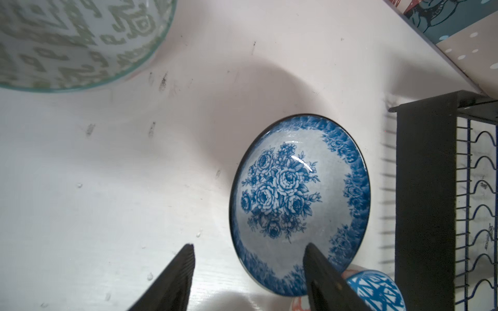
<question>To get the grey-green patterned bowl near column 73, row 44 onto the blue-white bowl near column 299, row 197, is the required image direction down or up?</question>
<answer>down</answer>
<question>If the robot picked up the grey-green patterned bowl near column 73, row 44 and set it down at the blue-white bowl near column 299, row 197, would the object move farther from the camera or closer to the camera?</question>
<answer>farther</answer>
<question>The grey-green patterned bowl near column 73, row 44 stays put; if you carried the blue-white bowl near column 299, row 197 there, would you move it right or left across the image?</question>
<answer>left</answer>
